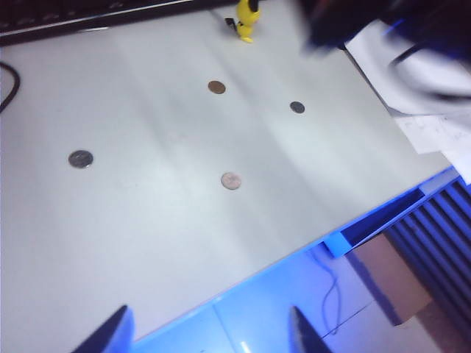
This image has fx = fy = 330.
Question: Could you tell me how far to the left or right the doll is from the fingers? (Unit: centimeters) Return JSON. Use signs: + is right.
Answer: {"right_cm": 1.2}

Question: how far forward along the gripper's pointing direction is the doll relative to the finger tips
(Unit: centimeters) Return JSON.
Answer: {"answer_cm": 40.0}

Question: How far in front of the tool tip does the coin sit along the approach axis, ignoring sideways offset? (Unit: centimeters) Return JSON.
Answer: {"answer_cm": 31.8}

Question: I'd like to know the vertical offset, gripper frame, from my fingers' line to the doll. (Unit: centimeters) Return JSON. Count up as positive.
Answer: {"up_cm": 5.1}

